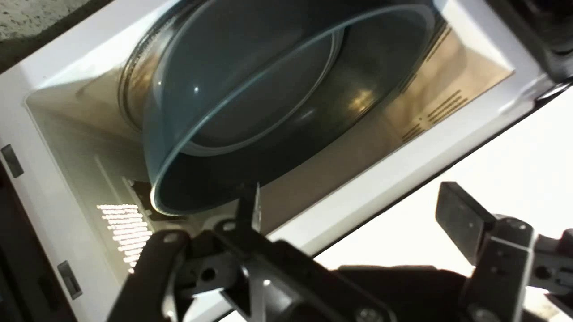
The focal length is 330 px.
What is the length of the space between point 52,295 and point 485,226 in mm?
265

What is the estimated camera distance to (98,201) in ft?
0.879

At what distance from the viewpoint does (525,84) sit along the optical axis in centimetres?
22.2

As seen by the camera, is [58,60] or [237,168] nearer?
[58,60]

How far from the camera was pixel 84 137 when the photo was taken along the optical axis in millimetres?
305

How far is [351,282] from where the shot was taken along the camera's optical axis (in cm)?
8.4

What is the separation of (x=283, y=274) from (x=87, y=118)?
12.18 inches

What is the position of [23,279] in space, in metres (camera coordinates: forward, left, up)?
(0.217, 0.175, -0.078)

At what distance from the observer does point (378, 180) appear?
0.219m

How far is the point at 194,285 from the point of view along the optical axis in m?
0.113

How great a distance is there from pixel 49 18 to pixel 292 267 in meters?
0.302

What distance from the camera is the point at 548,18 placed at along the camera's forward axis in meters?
0.212

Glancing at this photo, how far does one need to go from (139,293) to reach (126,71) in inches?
10.21

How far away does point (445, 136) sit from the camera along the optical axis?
22.1 centimetres

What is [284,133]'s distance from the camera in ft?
1.393

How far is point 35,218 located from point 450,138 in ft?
0.996

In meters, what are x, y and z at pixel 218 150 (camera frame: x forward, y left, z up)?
(0.389, 0.084, 0.012)

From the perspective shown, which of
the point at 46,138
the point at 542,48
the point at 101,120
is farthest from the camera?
the point at 101,120

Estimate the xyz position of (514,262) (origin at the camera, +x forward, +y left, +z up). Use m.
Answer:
(0.090, -0.061, -0.028)

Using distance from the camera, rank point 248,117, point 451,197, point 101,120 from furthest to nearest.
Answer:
point 248,117
point 101,120
point 451,197

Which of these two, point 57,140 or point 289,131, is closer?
point 57,140

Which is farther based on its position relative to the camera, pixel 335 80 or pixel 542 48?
pixel 335 80

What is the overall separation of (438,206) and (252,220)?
94 millimetres
